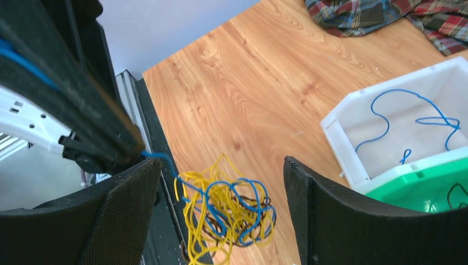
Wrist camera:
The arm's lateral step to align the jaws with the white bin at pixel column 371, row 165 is 8 inches to the right.
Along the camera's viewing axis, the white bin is 13 inches out.
